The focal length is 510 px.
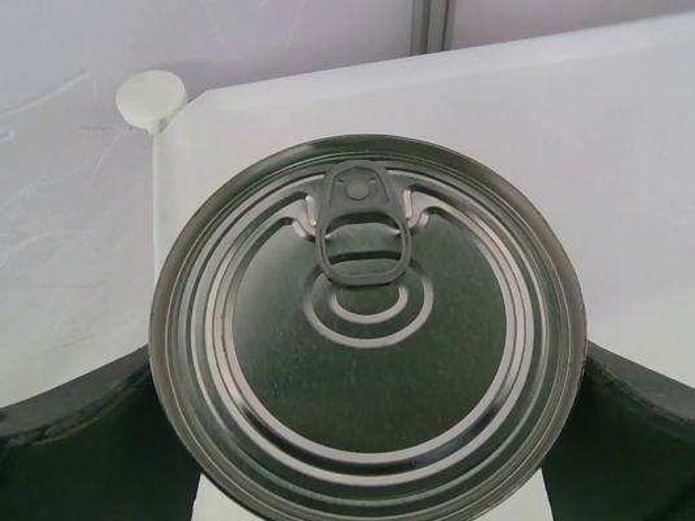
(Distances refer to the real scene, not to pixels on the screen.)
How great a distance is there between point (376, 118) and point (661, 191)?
0.471 feet

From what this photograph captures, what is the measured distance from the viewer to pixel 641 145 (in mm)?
245

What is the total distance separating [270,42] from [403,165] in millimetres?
283

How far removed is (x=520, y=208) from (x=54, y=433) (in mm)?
89

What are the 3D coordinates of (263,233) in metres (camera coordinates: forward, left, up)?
(0.103, 0.017, 0.005)

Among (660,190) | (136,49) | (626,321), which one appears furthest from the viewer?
(136,49)

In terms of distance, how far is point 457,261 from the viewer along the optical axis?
0.10 metres

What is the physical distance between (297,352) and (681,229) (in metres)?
0.21

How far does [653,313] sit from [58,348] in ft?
1.18

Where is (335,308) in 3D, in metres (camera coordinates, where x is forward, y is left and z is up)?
(0.096, 0.002, -0.009)

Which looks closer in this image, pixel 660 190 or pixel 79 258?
pixel 660 190

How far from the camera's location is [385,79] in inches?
10.76

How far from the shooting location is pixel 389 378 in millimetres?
91

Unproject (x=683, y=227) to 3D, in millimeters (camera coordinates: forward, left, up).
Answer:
(222, -154, 15)

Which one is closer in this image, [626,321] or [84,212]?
[626,321]

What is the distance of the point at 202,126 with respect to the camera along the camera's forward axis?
26.2 centimetres

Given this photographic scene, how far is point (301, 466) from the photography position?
0.283 feet

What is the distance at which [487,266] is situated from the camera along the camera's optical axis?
0.327ft

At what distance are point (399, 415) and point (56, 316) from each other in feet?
1.04

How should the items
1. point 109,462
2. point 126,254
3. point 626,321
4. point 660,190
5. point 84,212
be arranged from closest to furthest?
point 109,462 → point 626,321 → point 660,190 → point 84,212 → point 126,254

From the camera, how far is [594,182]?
0.24 meters

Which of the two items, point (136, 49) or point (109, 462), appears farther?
point (136, 49)

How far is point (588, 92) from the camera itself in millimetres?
264
